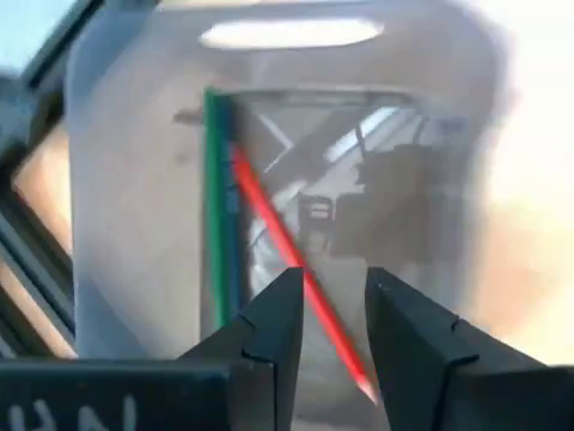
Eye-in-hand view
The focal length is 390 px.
Q: I want to know how far the surface at [7, 228] is from the camera.
A: About 22.3 centimetres
Q: Can you see whether the surface at [367, 384] or the surface at [502, 85] is farther from the camera?
A: The surface at [367, 384]
Q: Does the surface at [508, 79] appear deeper in the image than the surface at [44, 128]?
A: No
Q: Estimate depth: the surface at [141, 134].
A: About 21.8 centimetres
Q: Report the depth value at the surface at [402, 90].
A: About 18.4 centimetres
Q: What's the straight distance from the surface at [7, 228] over to the surface at [508, 79]?
A: About 27.3 centimetres
